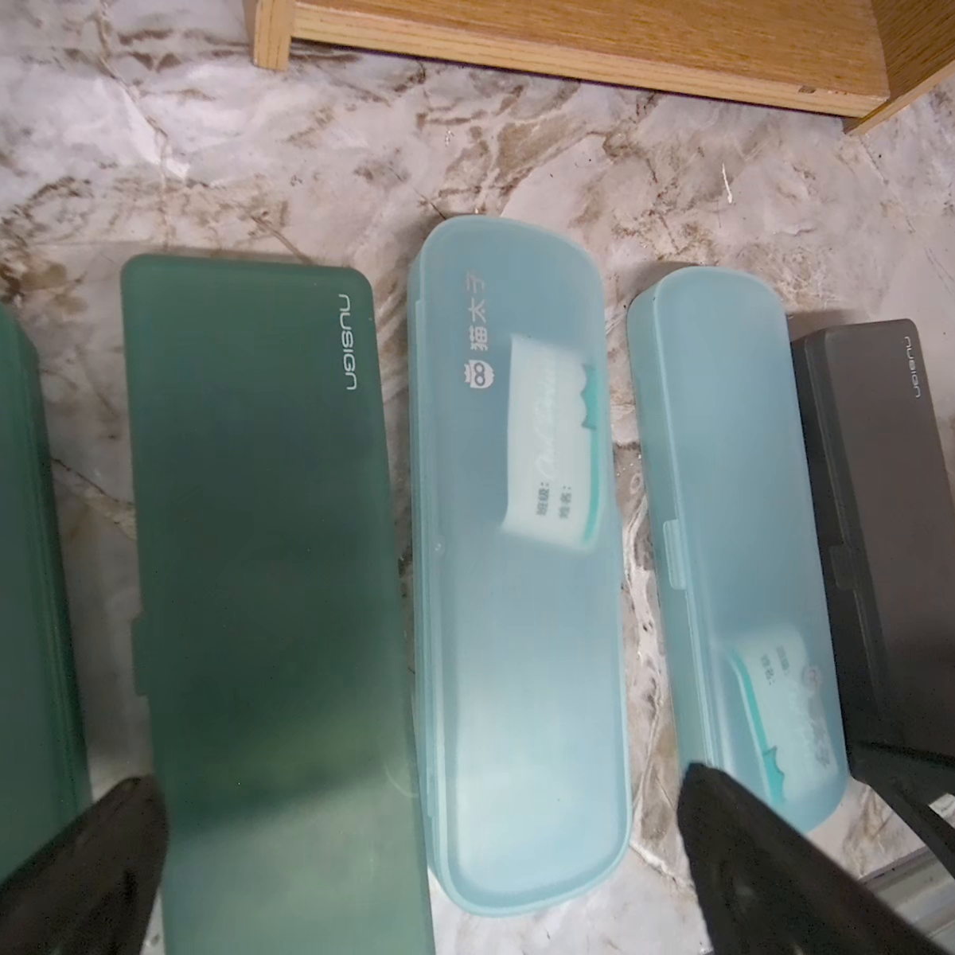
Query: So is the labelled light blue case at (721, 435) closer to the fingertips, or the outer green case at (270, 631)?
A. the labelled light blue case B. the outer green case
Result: B. the outer green case
